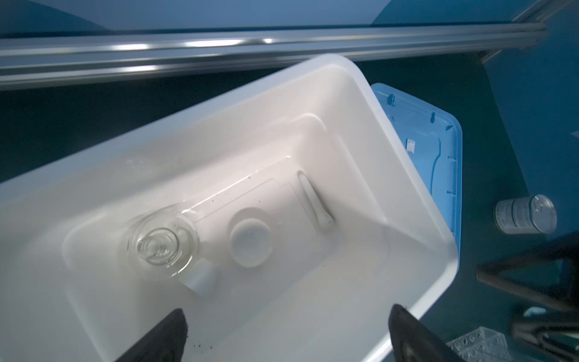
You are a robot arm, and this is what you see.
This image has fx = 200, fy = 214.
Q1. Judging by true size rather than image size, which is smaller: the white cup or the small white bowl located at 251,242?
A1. white cup

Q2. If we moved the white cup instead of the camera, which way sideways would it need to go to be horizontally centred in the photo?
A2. right

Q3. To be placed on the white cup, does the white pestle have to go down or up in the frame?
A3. down

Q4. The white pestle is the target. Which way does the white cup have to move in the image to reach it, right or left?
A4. right

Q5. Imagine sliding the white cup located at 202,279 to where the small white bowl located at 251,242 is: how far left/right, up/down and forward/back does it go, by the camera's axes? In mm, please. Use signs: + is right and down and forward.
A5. [57, -38, 42]

